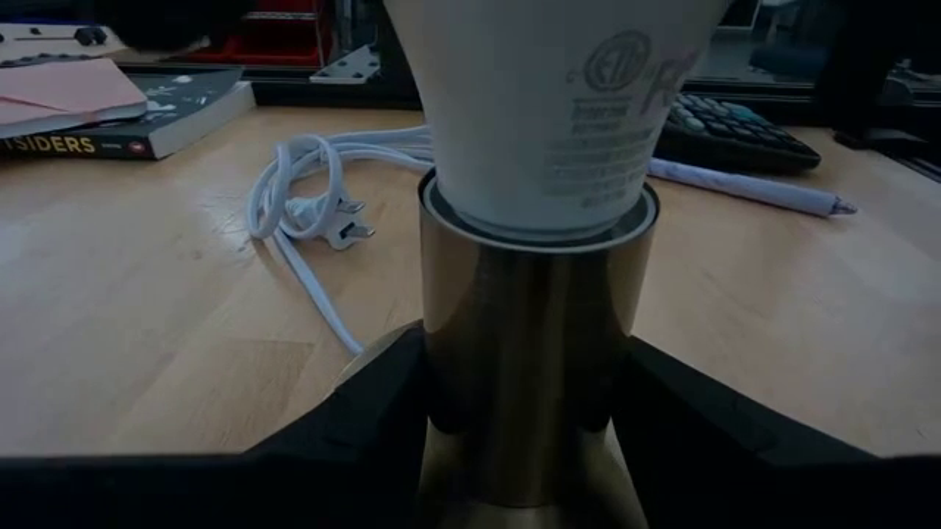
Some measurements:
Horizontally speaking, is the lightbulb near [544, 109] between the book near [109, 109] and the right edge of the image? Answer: yes
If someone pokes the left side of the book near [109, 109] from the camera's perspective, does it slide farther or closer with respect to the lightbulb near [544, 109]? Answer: closer
